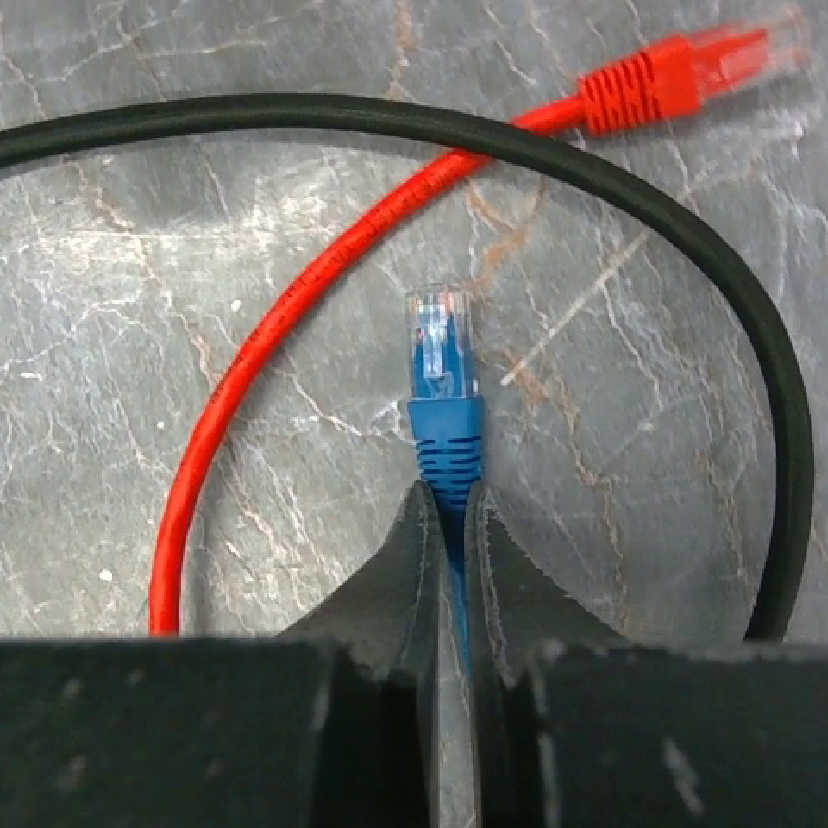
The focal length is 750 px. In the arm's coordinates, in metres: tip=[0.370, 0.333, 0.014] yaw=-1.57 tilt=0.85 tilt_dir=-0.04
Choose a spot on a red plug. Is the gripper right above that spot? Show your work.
Red plug: at (708, 64)
Spot straight below the gripper: (457, 497)
Error right in the picture ≈ 0.048 m
Error up in the picture ≈ 0.084 m
Picture right, in the arm's axes = (cos(yaw), sin(yaw)) = (cos(-1.57), sin(-1.57)) = (0.001, -1.000)
Picture up, in the arm's axes = (-sin(yaw), cos(yaw)) = (1.000, 0.001)
Move = error right × picture right + error up × picture up = 0.048 × (0.001, -1.000) + 0.084 × (1.000, 0.001) = (0.084, -0.048) m
Goal = tip + move = (0.370, 0.333) + (0.084, -0.048) = (0.454, 0.285) m
Distance to move = √(0.084² + (-0.048)²) = 0.097 m
Lined up (within 0.02 m)? 0.097 ≥ 0.02, so no
